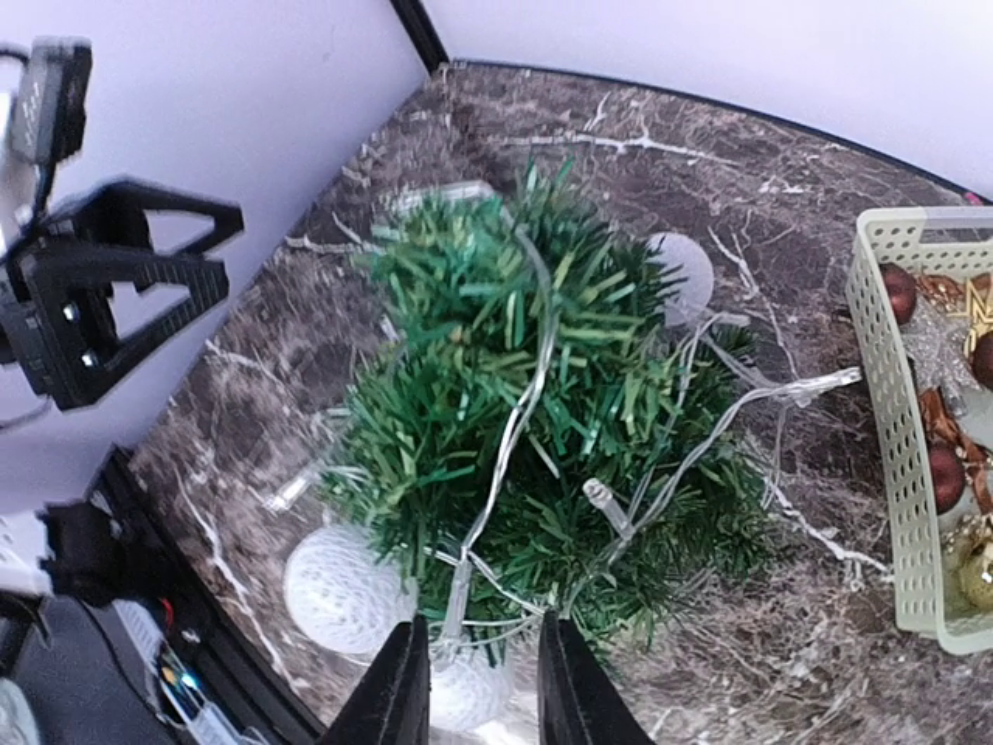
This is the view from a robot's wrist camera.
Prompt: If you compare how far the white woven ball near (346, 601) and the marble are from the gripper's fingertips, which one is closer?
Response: white woven ball

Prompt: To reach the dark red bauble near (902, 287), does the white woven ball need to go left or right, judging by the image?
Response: right

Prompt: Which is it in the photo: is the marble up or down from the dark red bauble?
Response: down

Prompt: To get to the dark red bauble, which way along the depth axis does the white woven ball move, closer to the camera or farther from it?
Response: farther

